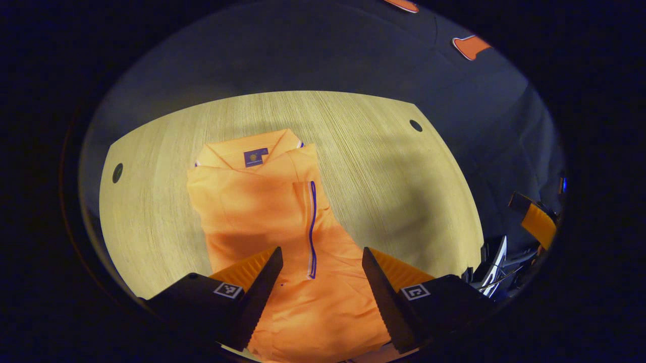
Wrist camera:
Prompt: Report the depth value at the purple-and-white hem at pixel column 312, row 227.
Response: around 22.6 cm

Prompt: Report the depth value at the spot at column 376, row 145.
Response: around 35.3 cm

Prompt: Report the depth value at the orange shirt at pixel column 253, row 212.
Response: around 21.4 cm

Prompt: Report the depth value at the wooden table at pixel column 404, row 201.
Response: around 30.6 cm

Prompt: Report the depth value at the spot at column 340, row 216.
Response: around 27.0 cm

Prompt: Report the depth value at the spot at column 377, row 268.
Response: around 10.6 cm

